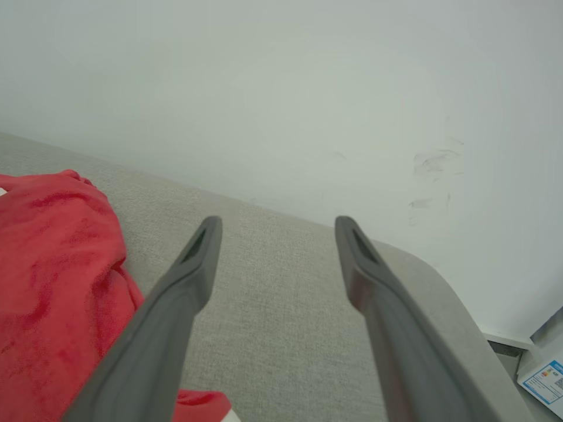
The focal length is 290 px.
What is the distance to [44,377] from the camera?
0.141 metres

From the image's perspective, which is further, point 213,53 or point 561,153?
point 561,153

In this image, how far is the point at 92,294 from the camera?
0.605 feet

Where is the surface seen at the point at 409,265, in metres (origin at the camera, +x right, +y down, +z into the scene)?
(0.199, 0.085, 0.446)

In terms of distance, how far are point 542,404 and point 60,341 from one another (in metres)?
1.058

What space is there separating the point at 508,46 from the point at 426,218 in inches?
14.05

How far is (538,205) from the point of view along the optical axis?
0.629 m

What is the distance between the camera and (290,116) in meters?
0.563

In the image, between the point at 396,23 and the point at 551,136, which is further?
the point at 551,136

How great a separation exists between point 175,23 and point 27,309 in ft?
1.690

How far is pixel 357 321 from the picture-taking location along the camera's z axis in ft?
0.978

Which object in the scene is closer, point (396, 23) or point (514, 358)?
point (396, 23)

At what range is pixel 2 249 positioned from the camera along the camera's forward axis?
189 millimetres

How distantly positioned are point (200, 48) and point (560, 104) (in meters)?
0.689

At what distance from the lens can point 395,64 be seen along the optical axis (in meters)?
0.511

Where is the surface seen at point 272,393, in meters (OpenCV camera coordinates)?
(-0.007, 0.136, 0.210)

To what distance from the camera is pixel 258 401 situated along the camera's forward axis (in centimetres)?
20.3
